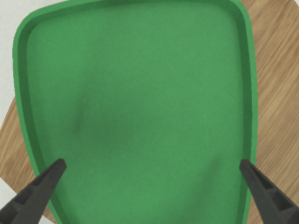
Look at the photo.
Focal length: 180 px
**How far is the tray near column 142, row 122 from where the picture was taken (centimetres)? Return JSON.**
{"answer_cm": 10.8}

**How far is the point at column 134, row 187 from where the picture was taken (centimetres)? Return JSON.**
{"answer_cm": 11.6}

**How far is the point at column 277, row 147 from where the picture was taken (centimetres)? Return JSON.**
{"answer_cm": 11.9}

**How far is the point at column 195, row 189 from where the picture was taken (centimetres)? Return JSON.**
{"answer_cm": 11.8}

